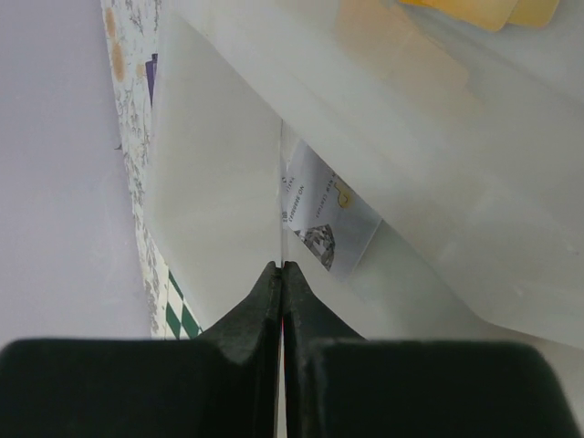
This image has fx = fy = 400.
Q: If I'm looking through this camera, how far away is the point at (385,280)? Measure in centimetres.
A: The point at (385,280) sits about 18.2 centimetres away.
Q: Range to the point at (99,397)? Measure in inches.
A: It's about 1.2 inches away.
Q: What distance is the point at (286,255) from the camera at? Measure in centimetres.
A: I'd say 21.1 centimetres.
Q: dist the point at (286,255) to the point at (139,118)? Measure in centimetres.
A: approx 27.5 centimetres
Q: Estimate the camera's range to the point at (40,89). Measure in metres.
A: The camera is 0.412 metres from the point at (40,89).
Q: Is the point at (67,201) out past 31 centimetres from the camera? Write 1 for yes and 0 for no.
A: 1
